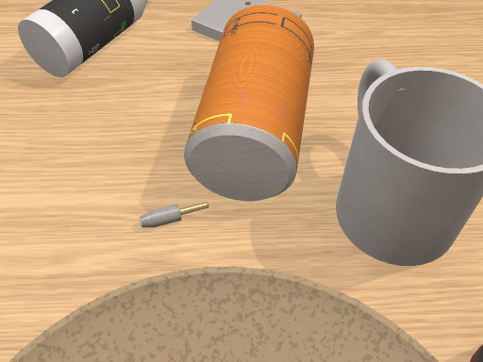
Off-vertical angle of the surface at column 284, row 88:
55 degrees
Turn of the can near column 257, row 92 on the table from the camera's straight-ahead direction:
9 degrees
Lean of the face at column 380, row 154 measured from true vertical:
0 degrees
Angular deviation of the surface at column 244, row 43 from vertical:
73 degrees
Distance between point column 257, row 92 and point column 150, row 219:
96 mm
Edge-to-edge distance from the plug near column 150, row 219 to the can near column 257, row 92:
7 mm
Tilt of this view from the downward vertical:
38 degrees
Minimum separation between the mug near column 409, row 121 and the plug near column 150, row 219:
79 mm
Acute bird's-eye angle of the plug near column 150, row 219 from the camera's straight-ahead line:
70 degrees
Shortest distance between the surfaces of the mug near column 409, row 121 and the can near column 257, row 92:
27 mm
